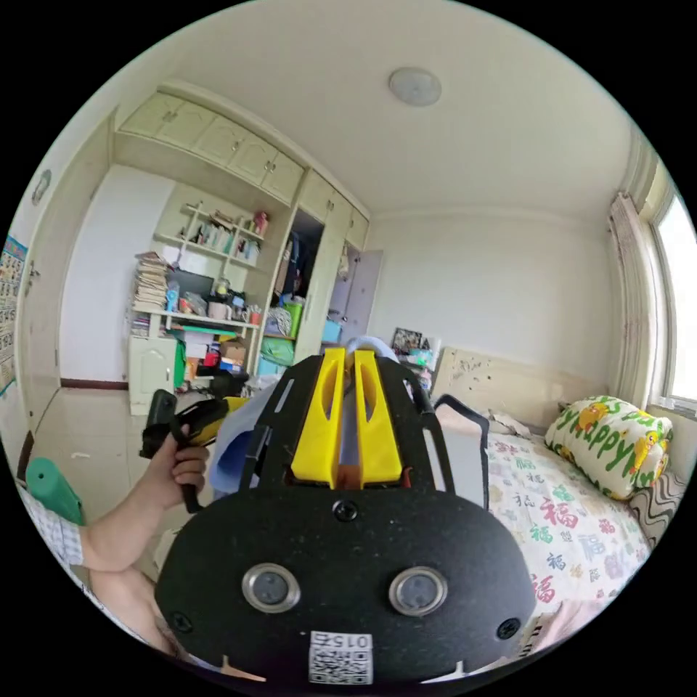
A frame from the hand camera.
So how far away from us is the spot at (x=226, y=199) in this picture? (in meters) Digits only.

1.741

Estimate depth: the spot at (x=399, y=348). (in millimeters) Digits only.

2456

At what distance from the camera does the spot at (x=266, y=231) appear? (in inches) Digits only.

84.1

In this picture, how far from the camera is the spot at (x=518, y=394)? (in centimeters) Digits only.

160.8

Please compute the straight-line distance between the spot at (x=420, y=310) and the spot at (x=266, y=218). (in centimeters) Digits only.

223.7

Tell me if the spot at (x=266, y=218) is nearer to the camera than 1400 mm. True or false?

false

